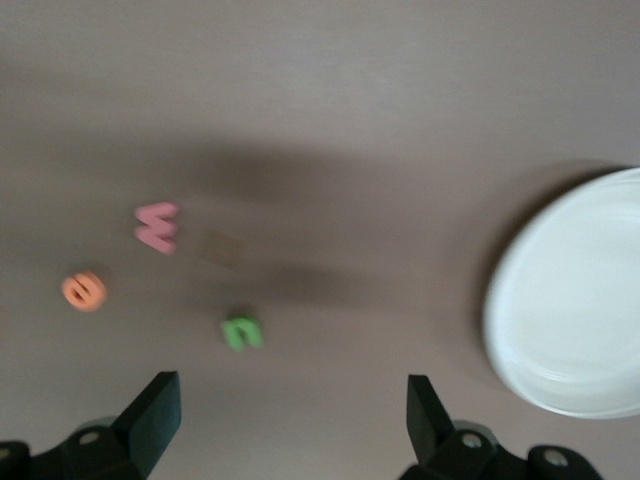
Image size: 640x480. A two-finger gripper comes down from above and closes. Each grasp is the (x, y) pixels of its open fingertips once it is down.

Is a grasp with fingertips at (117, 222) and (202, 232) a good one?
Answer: Yes

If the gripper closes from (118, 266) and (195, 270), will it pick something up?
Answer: No

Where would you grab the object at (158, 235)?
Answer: [[126, 225], [193, 229]]

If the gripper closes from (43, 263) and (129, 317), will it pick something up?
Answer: Yes

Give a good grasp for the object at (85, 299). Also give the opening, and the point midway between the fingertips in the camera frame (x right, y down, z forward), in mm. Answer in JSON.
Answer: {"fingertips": [[63, 264], [112, 313]], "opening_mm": 49, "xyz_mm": [-170, 35, 280]}

